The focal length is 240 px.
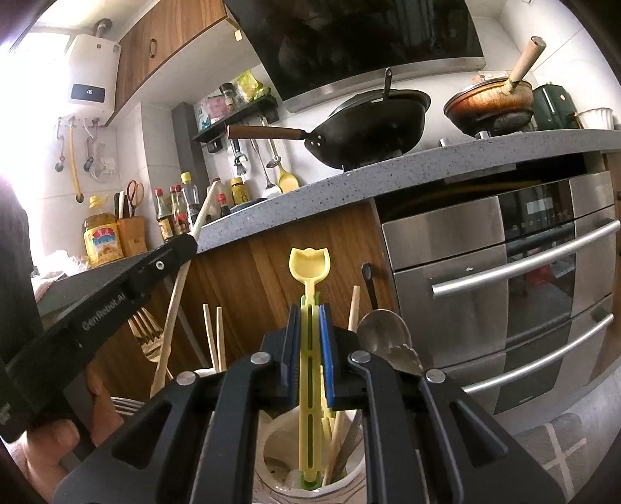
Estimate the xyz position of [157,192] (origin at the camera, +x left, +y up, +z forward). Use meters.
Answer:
(0.536, 0.223, 0.711)

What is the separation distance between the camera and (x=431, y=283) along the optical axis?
1.092 feet

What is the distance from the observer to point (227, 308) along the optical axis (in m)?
0.459

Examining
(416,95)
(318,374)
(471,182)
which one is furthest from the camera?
(416,95)

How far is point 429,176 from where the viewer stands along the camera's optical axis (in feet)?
0.907

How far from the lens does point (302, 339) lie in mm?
106

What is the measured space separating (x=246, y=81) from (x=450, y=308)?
1044mm

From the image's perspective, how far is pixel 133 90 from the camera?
63.8 centimetres

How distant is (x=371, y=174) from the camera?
29.9 centimetres

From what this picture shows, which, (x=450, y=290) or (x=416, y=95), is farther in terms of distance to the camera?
(x=416, y=95)

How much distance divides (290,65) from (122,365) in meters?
1.027

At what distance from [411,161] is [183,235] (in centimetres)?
28.1

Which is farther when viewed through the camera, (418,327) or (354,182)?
(418,327)

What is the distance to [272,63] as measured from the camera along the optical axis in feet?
2.213

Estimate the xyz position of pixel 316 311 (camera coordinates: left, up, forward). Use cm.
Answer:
(-0.4, -2.9, 11.9)

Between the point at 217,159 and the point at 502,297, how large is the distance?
1.156m

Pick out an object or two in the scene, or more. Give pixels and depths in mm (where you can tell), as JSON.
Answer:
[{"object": "yellow plastic clip", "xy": [309, 349], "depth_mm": 103}, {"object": "slotted yellow plastic utensil", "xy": [309, 271], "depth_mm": 144}, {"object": "crowded white ceramic holder", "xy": [270, 430]}]

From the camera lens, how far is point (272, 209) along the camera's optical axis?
35.2 centimetres
